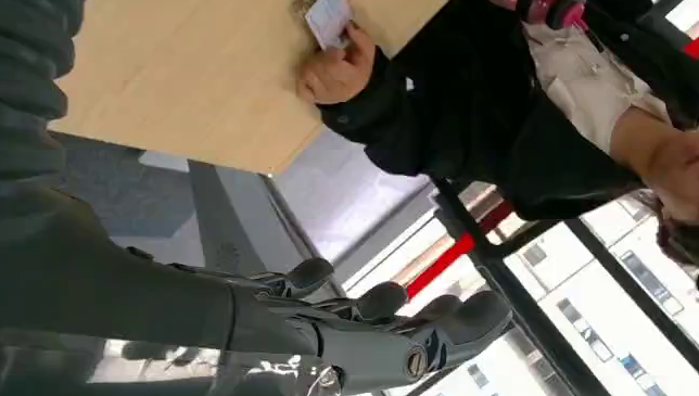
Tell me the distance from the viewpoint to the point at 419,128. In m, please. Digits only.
0.73
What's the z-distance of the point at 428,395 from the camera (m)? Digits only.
3.65
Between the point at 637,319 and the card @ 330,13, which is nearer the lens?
card @ 330,13
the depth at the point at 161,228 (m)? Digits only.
2.03
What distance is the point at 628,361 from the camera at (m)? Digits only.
2.89
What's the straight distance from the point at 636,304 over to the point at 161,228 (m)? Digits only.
2.81
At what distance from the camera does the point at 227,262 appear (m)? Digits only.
1.42
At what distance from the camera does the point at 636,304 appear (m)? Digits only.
2.88
